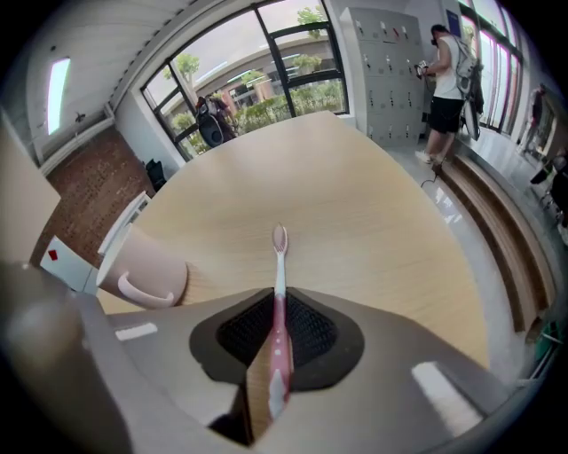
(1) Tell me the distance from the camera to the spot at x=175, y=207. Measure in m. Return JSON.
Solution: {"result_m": 0.305}
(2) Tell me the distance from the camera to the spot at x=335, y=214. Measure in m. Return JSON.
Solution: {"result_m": 0.134}
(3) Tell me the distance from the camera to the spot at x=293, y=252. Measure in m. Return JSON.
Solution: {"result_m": 0.122}
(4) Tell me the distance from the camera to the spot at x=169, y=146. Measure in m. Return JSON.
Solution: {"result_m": 2.095}
